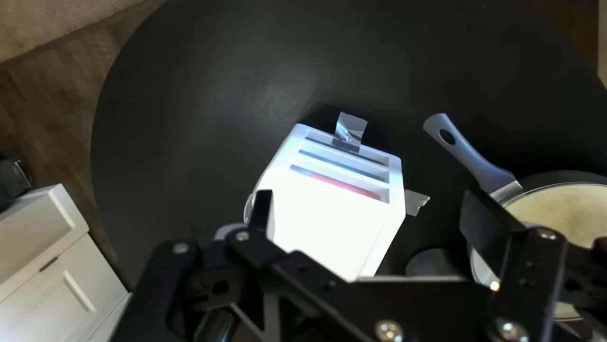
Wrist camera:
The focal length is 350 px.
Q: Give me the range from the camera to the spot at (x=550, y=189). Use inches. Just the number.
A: 19.1
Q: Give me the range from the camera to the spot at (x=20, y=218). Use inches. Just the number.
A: 60.6
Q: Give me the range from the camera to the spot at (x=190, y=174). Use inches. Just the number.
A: 27.4
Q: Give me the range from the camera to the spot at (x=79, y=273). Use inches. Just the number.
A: 67.8
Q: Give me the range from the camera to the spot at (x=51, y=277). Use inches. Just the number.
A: 63.0
